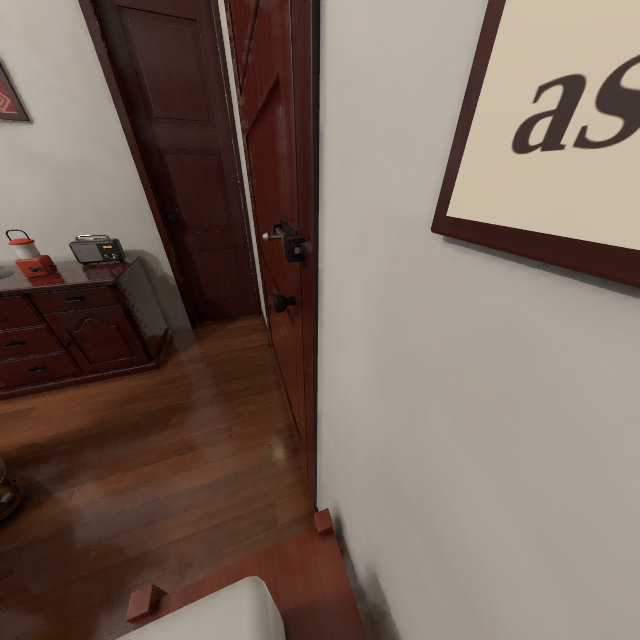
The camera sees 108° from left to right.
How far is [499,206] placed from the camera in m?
0.109

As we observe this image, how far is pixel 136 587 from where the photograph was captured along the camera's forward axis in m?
0.828

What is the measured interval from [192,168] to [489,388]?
2.216m

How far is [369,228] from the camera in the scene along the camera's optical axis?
0.784 ft

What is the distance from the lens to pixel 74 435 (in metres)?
1.308

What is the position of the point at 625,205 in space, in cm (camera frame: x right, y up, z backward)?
(9.9, 3.7, -7.4)

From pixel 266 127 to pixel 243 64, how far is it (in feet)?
1.458

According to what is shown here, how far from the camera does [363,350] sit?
0.300 meters

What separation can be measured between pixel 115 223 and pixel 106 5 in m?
1.134

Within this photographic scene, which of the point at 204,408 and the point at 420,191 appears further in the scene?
the point at 204,408

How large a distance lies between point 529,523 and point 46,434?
2132 millimetres

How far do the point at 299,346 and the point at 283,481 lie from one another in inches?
33.75

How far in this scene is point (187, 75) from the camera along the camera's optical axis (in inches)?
57.63

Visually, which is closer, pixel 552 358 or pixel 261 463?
pixel 552 358

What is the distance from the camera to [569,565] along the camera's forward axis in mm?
117

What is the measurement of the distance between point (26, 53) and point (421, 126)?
2269 millimetres

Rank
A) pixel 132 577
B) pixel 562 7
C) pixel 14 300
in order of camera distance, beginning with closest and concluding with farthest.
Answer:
1. pixel 562 7
2. pixel 132 577
3. pixel 14 300

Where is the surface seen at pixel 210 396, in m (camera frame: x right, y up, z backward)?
(-0.743, -0.519, -1.549)

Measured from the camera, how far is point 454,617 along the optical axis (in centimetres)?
21.4

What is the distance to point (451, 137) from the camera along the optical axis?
0.454ft

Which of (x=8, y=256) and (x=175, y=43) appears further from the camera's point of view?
(x=8, y=256)

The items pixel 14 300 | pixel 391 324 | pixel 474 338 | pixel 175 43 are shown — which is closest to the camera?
pixel 474 338

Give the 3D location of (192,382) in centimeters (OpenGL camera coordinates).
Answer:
(-92.3, -45.3, -165.2)
